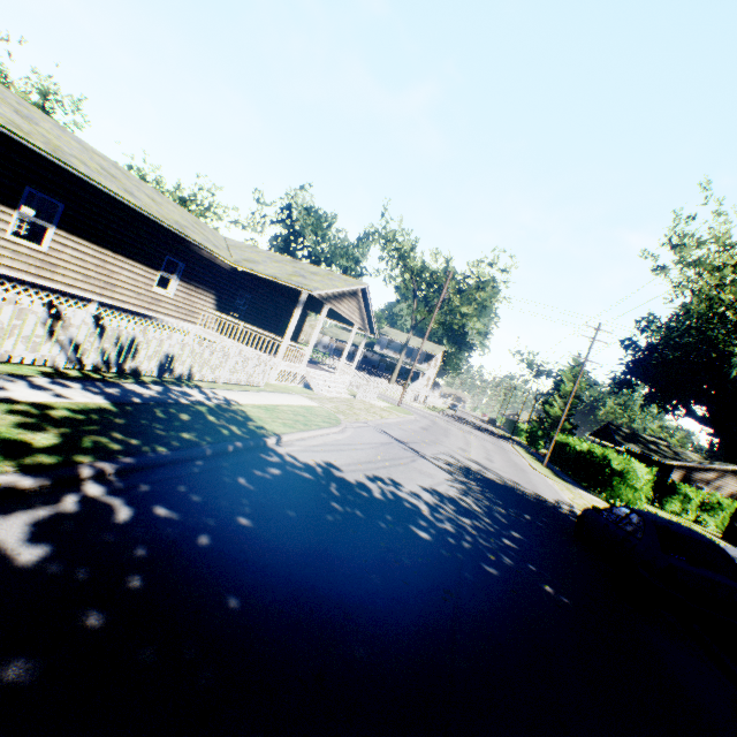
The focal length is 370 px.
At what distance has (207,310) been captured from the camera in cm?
1802

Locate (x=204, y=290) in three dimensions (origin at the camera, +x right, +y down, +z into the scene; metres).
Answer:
(-7.90, -3.74, 17.75)

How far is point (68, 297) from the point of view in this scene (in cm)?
1257

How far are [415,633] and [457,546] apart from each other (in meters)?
2.97

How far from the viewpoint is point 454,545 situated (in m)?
6.55

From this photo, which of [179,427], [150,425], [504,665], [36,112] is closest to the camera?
[504,665]

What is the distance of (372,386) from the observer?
2625 cm

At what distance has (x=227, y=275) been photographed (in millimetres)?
18766

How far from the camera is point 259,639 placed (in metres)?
3.01

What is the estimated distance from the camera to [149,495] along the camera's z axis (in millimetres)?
4422

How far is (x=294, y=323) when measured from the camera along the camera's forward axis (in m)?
16.6

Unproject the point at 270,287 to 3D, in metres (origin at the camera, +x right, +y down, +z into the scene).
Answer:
(-5.74, -4.73, 21.47)

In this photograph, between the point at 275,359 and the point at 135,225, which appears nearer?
the point at 135,225

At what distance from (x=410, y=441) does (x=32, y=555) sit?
13.7 m

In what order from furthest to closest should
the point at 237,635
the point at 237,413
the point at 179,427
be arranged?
the point at 237,413
the point at 179,427
the point at 237,635

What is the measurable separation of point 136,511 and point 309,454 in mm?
4670

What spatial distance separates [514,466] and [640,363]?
2745 inches

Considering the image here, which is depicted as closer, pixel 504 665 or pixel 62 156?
pixel 504 665

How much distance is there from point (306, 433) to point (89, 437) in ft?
17.6

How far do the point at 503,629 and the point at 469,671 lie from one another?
1.21 m

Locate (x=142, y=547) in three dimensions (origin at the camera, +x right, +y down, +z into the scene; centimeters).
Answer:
(-217, 172, 353)

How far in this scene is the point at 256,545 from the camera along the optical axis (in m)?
4.27

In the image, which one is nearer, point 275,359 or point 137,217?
point 137,217
